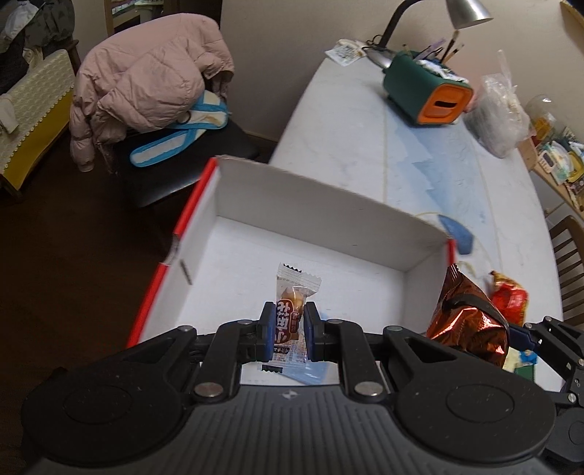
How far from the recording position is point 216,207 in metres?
0.325

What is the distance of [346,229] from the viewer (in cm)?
31.0

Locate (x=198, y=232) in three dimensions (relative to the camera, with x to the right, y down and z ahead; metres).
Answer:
(-0.094, -0.011, 0.274)

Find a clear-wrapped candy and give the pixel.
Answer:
(292,314)

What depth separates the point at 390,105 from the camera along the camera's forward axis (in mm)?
565

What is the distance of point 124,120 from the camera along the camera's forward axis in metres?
0.609

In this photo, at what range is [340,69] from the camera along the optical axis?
0.603m

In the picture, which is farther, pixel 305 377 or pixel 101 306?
pixel 101 306

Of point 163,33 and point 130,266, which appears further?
point 130,266

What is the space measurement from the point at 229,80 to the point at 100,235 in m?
0.816

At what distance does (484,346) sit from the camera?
0.136m

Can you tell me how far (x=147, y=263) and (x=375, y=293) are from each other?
36.35 inches

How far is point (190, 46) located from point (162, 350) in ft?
2.975

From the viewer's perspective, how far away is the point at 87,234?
3.152ft

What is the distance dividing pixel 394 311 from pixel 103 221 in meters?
1.175

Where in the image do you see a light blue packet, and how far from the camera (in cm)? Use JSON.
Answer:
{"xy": [310, 372], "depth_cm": 27.4}

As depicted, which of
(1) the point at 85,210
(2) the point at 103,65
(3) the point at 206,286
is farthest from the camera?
(1) the point at 85,210

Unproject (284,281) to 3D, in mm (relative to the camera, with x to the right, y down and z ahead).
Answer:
(-2, 22, 161)

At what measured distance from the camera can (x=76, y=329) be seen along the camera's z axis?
0.790m
